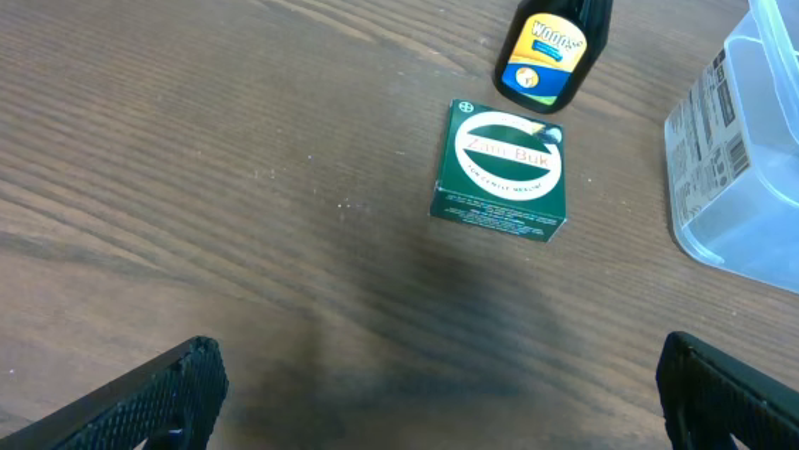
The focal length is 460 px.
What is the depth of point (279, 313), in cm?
19.5
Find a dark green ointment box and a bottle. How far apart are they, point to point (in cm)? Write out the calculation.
Dark green ointment box: pixel (501, 179), depth: about 22.4 cm
Bottle: pixel (557, 37), depth: about 24.9 cm
Difference across the image: about 8.5 cm
Depth difference = 24.9 - 22.4 = 2.5 cm
Total distance = sqrt(difference across the image^2 + depth difference^2) = sqrt(8.5^2 + 2.5^2) = 8.9 cm
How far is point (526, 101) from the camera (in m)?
0.29
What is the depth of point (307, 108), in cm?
25.8
